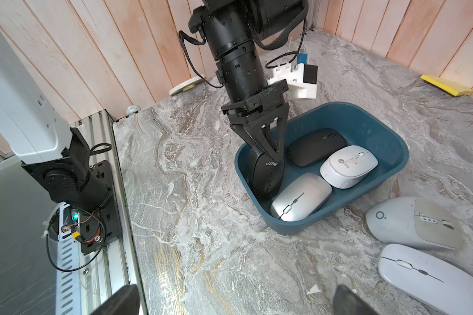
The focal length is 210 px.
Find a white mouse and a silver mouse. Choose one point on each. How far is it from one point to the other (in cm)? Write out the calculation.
White mouse: pixel (415, 271), depth: about 25.8 cm
Silver mouse: pixel (308, 192), depth: about 33.5 cm
Difference in the image plane: about 13.9 cm
Depth difference = 33.5 - 25.8 = 7.7 cm
Distance = sqrt(difference in the image plane^2 + depth difference^2) = sqrt(13.9^2 + 7.7^2) = 15.9 cm
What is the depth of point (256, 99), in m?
0.254
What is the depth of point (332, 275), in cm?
29.1
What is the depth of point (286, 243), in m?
0.324
